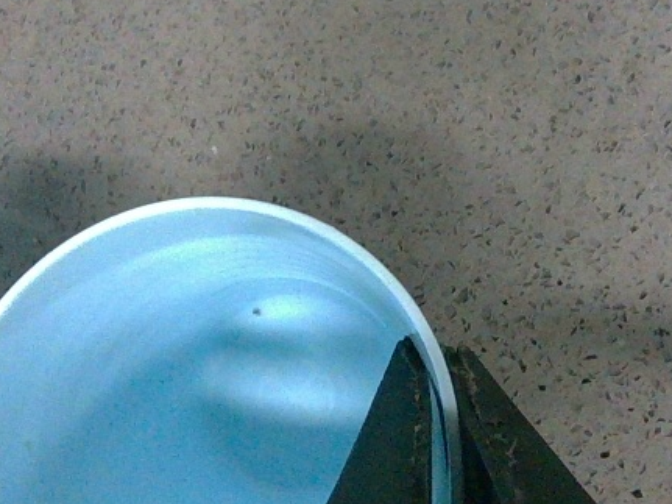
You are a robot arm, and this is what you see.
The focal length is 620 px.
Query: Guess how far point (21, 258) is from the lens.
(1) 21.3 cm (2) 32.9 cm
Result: 1
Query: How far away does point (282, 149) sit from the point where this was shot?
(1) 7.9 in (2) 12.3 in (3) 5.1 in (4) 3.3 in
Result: 1
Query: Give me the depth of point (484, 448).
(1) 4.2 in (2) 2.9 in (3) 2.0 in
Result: 2
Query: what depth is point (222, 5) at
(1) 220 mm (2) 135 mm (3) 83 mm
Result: 1
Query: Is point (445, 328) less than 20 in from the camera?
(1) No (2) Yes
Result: 2
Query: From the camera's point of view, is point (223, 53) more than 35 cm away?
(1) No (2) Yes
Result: 1
